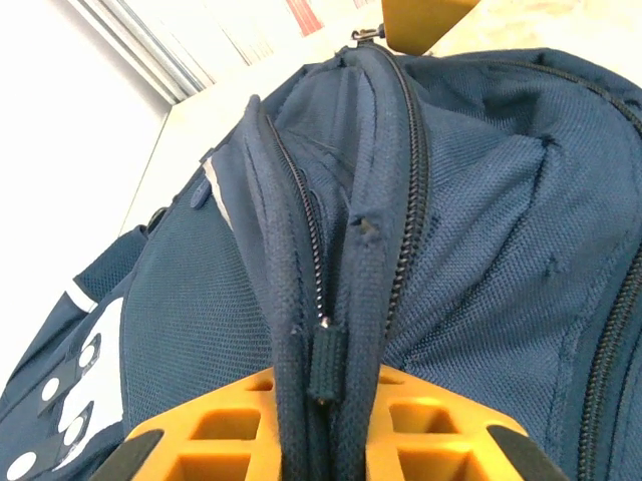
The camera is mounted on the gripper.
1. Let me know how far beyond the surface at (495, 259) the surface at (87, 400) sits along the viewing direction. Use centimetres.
by 10.2 centimeters
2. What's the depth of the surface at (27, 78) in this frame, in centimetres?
Its depth is about 50.0 centimeters.
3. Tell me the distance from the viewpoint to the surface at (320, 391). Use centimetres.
It's 6.3 centimeters away.
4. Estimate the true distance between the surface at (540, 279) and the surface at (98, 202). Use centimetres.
Approximately 56.9 centimeters.
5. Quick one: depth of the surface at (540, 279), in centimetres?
12.4 centimeters, roughly.
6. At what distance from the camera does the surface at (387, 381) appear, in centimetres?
It's roughly 8.1 centimeters from the lens.
